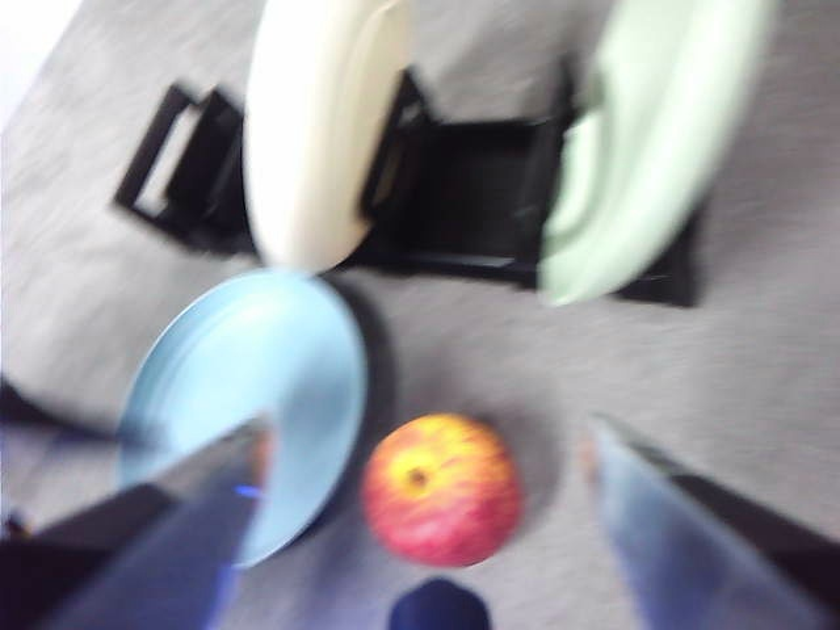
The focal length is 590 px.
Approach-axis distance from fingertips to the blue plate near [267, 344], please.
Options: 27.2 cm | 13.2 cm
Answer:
27.2 cm
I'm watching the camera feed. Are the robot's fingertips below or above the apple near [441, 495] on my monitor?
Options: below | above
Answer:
above
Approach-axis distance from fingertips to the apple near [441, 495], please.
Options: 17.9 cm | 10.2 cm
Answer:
10.2 cm
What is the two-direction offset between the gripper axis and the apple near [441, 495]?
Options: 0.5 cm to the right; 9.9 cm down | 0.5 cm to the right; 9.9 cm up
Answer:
0.5 cm to the right; 9.9 cm down
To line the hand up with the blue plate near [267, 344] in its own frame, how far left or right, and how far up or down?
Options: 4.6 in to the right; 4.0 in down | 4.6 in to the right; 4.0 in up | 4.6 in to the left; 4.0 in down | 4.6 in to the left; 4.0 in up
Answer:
4.6 in to the left; 4.0 in down
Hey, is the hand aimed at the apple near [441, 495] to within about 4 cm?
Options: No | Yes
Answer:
No
